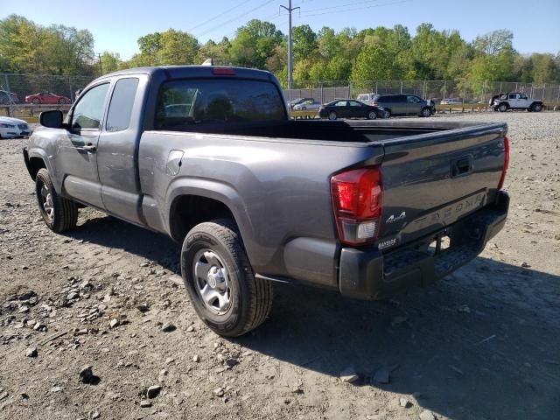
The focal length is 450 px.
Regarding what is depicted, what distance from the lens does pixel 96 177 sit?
4.40 metres

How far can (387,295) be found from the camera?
2.56m

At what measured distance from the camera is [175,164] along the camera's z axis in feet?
11.0

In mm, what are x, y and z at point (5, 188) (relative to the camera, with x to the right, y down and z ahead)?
(-5053, -395, 8258)

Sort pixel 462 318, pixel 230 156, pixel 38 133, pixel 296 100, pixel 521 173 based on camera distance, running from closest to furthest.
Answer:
pixel 230 156 → pixel 462 318 → pixel 38 133 → pixel 521 173 → pixel 296 100

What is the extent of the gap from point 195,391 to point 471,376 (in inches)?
66.9

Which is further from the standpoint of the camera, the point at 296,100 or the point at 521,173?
the point at 296,100

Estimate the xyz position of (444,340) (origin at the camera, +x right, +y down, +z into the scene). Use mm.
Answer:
(1163, 923, 3162)

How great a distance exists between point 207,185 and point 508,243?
3648 millimetres

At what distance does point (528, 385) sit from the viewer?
2686 millimetres

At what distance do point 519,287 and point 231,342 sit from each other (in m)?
2.58

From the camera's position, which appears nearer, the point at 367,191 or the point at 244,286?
the point at 367,191

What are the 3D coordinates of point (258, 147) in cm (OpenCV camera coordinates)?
(-13, -39, 279)

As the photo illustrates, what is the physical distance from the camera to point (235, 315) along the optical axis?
3041mm

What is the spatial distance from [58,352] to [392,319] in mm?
2445

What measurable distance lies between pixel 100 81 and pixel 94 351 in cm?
278

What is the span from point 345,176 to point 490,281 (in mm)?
2478

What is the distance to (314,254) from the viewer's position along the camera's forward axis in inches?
100

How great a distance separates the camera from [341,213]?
7.89 feet

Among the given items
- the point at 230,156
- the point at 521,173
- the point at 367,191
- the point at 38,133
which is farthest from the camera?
the point at 521,173

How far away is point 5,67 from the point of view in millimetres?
70438

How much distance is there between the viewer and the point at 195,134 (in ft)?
10.7
